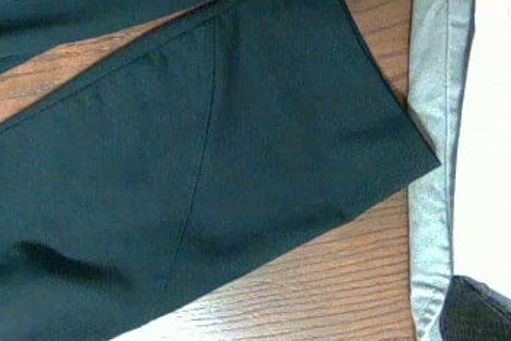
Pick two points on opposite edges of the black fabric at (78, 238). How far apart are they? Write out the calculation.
Real size ≈ 13.2 cm
Endpoints: (18, 114), (123, 330)
Size in the image = √((123 - 18)² + (330 - 114)²) = 240 px
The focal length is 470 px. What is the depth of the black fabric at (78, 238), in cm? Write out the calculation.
Distance = focal length · real size / size in the image = 470 · 13.2 / 240 = 25.9 cm
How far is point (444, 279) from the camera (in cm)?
23.3
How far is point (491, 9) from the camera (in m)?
0.23
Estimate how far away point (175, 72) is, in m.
0.25
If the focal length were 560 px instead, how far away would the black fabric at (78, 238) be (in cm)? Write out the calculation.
Distance = focal length · real size / size in the image = 560 · 13.2 / 240 = 30.8 cm
